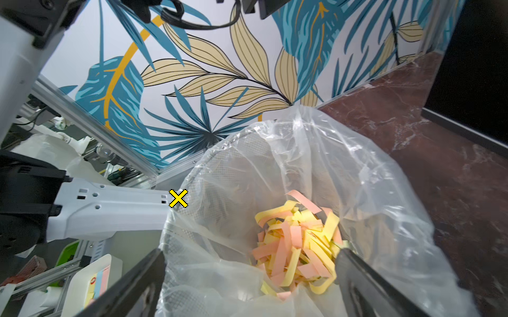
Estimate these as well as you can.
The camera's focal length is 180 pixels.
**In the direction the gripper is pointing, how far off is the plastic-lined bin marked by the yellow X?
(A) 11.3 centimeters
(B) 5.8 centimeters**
(A)

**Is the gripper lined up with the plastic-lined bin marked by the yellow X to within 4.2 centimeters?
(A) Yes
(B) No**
(B)

